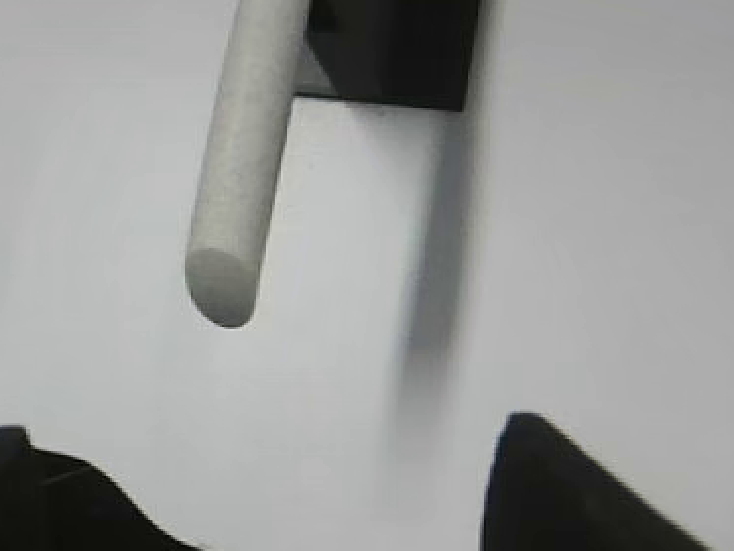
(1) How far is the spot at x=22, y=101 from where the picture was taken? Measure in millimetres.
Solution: around 406 mm
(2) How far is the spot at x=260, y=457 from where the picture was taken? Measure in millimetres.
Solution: around 372 mm
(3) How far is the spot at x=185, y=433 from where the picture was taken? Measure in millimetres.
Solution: around 378 mm
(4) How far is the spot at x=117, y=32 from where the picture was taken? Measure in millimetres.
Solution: around 403 mm
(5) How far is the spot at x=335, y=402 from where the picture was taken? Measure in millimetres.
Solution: around 370 mm
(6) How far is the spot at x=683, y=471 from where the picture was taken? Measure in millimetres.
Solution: around 349 mm
